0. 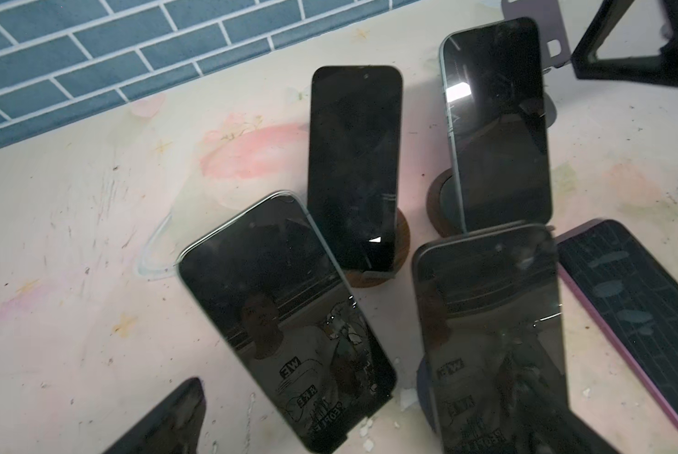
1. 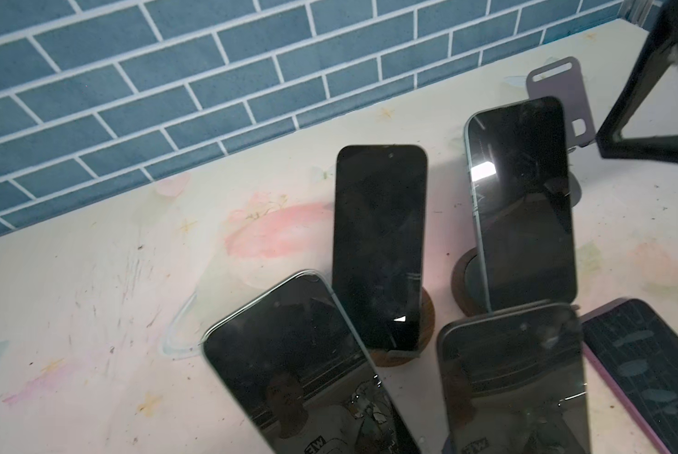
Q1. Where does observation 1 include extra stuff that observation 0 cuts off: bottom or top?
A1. Top.

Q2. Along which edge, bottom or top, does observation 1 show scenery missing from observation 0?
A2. Top.

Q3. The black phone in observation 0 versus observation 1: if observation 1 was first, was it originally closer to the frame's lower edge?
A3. Yes.

